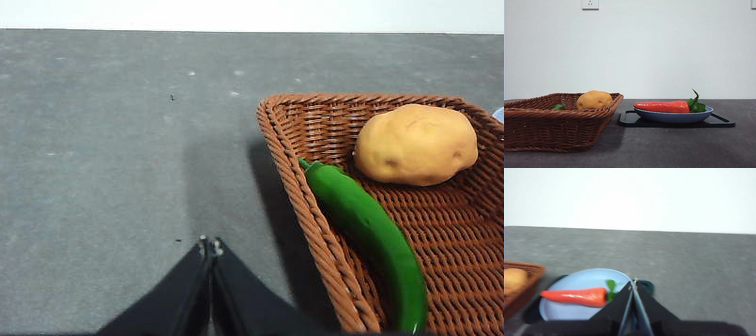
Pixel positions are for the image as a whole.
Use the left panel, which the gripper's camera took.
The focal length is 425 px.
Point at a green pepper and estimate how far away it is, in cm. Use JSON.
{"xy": [368, 235], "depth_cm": 26.5}
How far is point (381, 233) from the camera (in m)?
0.259
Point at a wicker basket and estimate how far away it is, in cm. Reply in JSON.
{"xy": [325, 251], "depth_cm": 21.1}
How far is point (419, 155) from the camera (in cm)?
31.3
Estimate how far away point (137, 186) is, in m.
0.352
